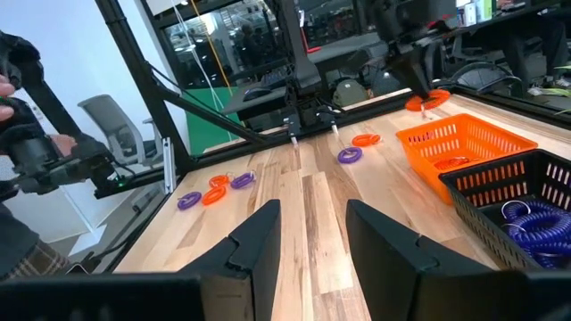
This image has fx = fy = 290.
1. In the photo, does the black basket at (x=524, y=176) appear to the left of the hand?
no
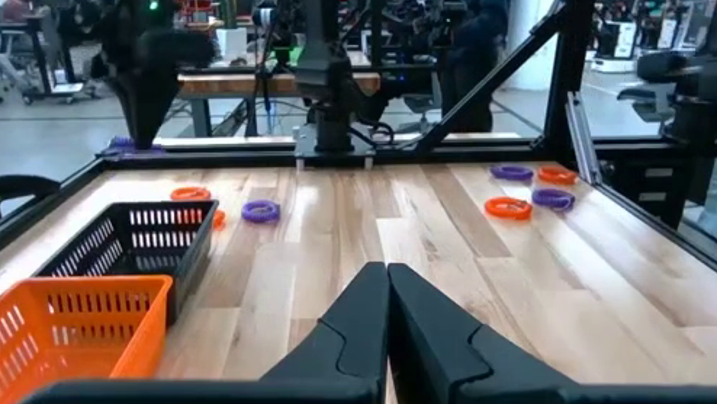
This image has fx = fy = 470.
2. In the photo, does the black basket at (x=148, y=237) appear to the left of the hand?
yes
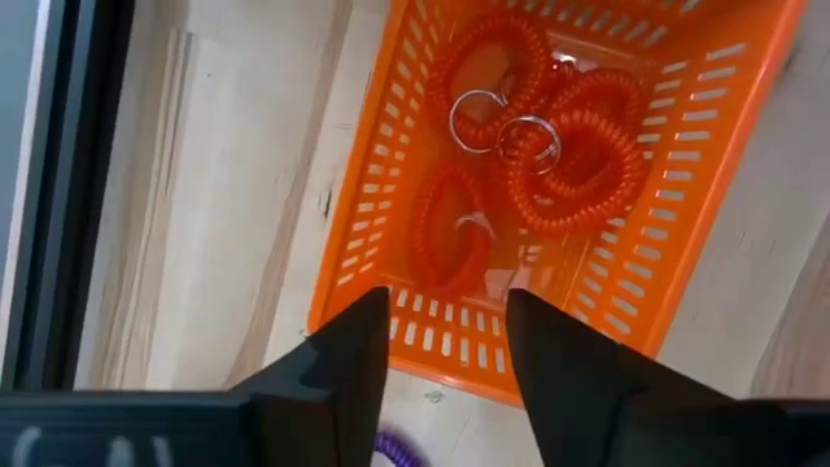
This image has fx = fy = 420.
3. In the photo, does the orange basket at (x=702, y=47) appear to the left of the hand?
no
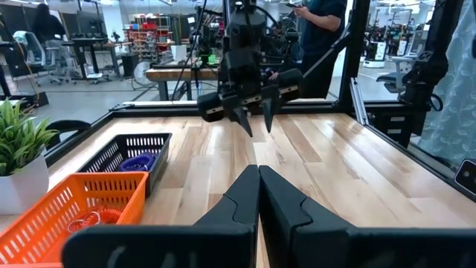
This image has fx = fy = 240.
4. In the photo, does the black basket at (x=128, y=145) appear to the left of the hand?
yes
